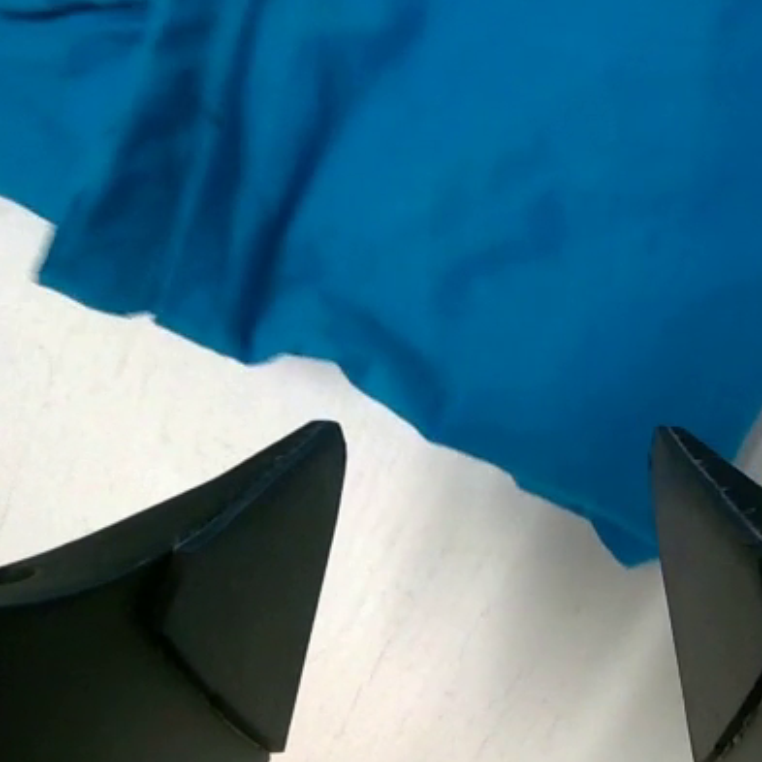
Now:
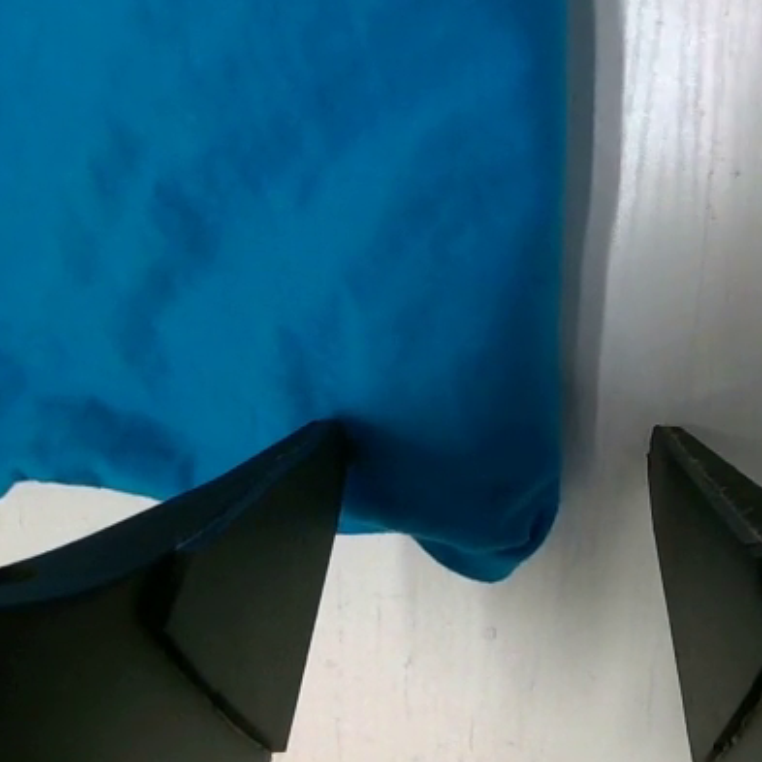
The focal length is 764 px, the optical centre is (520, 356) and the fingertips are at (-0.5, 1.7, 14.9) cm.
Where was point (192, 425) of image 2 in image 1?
[458, 366]
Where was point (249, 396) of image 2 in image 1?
[522, 364]
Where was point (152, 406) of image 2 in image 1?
[425, 337]
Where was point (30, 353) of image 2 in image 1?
[339, 260]
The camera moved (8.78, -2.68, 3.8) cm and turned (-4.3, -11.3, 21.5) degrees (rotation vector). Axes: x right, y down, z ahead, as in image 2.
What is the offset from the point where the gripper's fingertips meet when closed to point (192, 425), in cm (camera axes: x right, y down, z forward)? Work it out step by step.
Same point in image 1: (458, 366)
Lens distortion: small
Without the rotation = (458, 366) rotated by (4.3, 11.3, -21.5) degrees = (603, 304)
Disparity in x = 603 − 192 = 411 px
Pixels from centre = 603 − 520 = 83 px
Depth = (focal length × move right − pixels from centre × move ahead) / disparity = (764 × 8.78 − 83 × 3.8) / 411 = (6707.92 − 315.4) / 411 = 6392.52 / 411 = 15.6 cm
Right of the camera = (x − centre x) × depth / focal length = (192 − 520) × 15.6 / 764 = -6.7 cm
Down from the camera = (y − centre y) × depth / focal length = (425 − 356) × 15.6 / 764 = 1.4 cm
From the fingertips = (right, down, depth) − fingertips = (-6.7, 1.4, 15.6) − (-0.5, 1.7, 14.9) = (-6.2, -0.3, 0.7) cm
Is that point where the fingertips would close? no
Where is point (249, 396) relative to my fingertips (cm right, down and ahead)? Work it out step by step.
Same point in image 1: (522, 364)
Lens distortion: small
Without the rotation = (522, 364) rotated by (4.3, 11.3, -21.5) degrees = (663, 278)
Disparity in x = 663 − 249 = 414 px
Pixels from centre = 663 − 520 = 143 px
Depth = (focal length × move right − pixels from centre × move ahead) / disparity = (764 × 8.78 − 143 × 3.8) / 414 = (6707.92 − 543.4) / 414 = 6164.52 / 414 = 14.9 cm
Right of the camera = (x − centre x) × depth / focal length = (249 − 520) × 14.9 / 764 = -5.3 cm
Down from the camera = (y − centre y) × depth / focal length = (396 − 356) × 14.9 / 764 = 0.8 cm
From the fingertips = (right, down, depth) − fingertips = (-5.3, 0.8, 14.9) − (-0.5, 1.7, 14.9) = (-4.8, -0.9, 0.0) cm
Is that point where the fingertips would close? maybe
